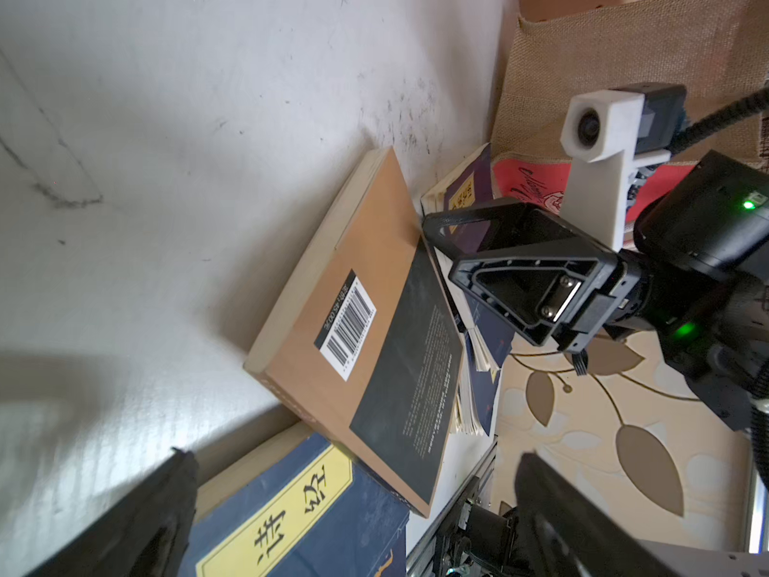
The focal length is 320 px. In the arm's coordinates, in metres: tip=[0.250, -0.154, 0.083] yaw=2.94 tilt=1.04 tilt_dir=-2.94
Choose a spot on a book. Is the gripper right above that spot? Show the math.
Book: at (356, 347)
Going straight down, the gripper lands at: (215, 406)
Offset right in the picture ≈ 0.059 m
Offset up in the picture ≈ 0.013 m
Picture right, in the arm's axes = (cos(yaw), sin(yaw)) = (cos(2.94), sin(2.94)) = (-0.980, 0.200)
Picture up, in the arm's axes = (-sin(yaw), cos(yaw)) = (-0.200, -0.980)
Move = offset right × picture right + offset up × picture up = 0.059 × (-0.980, 0.200) + 0.013 × (-0.200, -0.980) = (-0.060, -0.001) m
New position = tip + move = (0.250, -0.154) + (-0.060, -0.001) = (0.190, -0.155) m
Length of the move = √((-0.060)² + (-0.001)²) = 0.060 m
Lined up (within 0.02 m)? 0.060 ≥ 0.02, so no
